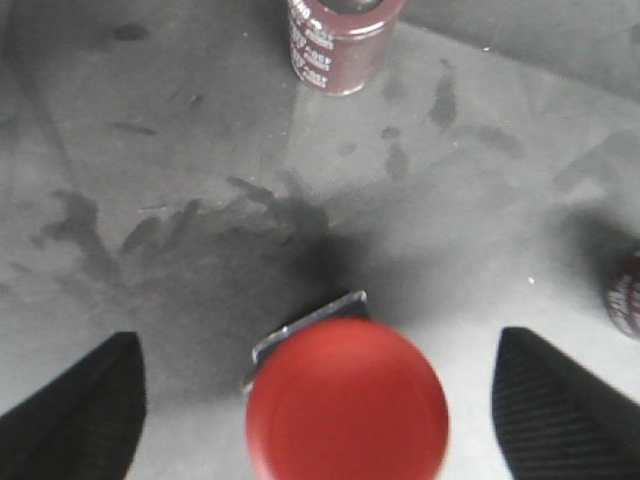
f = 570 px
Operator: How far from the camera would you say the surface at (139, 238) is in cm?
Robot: 18.5cm
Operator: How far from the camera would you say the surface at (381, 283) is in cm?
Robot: 18.7cm
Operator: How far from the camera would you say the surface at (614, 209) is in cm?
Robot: 19.0cm
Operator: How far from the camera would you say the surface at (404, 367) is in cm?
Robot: 11.0cm
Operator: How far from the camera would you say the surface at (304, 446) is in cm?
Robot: 10.8cm
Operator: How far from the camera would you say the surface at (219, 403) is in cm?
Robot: 18.3cm
